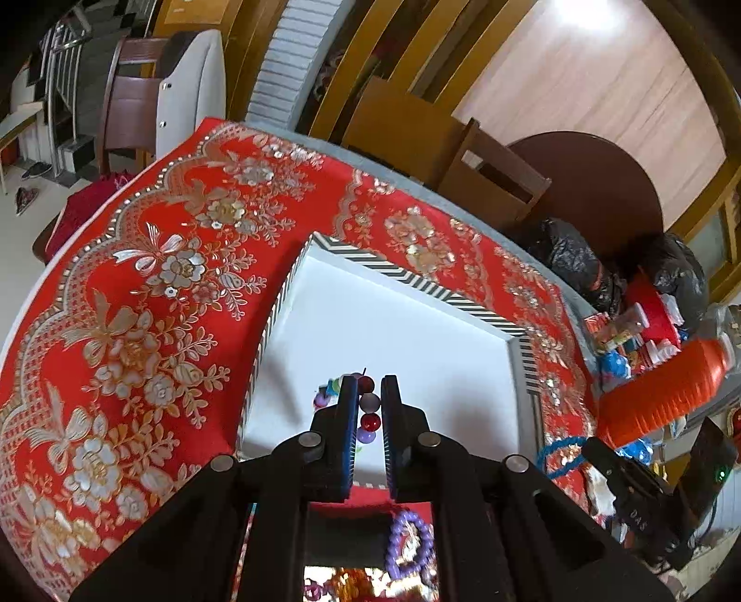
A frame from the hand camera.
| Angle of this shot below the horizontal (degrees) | 46 |
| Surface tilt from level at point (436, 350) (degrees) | 2 |
